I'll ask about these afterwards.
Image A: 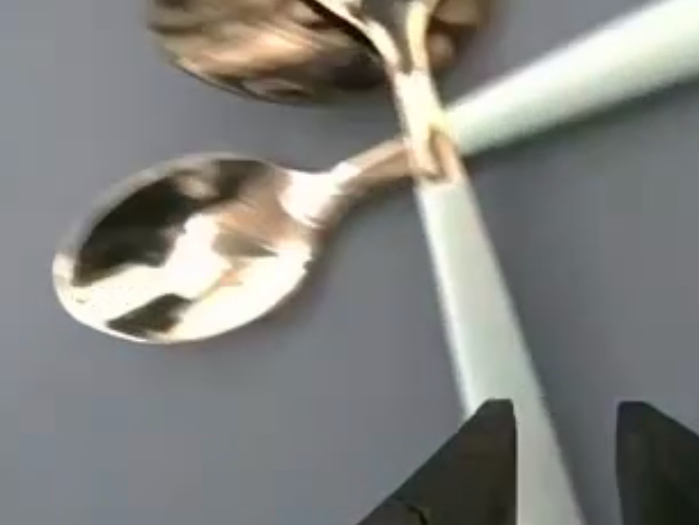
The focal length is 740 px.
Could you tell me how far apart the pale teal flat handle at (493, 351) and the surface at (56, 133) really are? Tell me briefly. Straight line: 3.5in.
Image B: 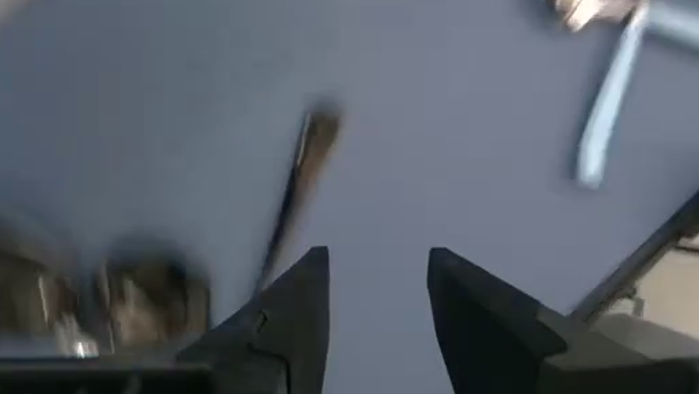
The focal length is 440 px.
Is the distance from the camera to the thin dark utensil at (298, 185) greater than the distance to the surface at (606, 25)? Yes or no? No.
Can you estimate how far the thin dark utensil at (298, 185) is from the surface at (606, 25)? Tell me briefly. 7.5in
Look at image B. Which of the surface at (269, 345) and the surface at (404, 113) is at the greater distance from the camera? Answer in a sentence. I think the surface at (404, 113).
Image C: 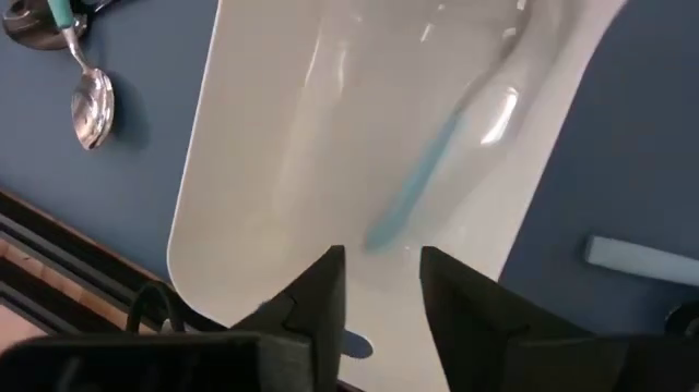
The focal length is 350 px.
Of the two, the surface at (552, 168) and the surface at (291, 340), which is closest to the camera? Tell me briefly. the surface at (291, 340)
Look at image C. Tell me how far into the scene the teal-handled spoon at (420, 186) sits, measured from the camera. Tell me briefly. 8.0in.
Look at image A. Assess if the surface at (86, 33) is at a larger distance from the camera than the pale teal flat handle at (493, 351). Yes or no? Yes.
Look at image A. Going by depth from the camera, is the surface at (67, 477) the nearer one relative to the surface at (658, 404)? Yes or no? No.
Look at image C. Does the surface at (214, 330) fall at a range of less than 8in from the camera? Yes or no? No.
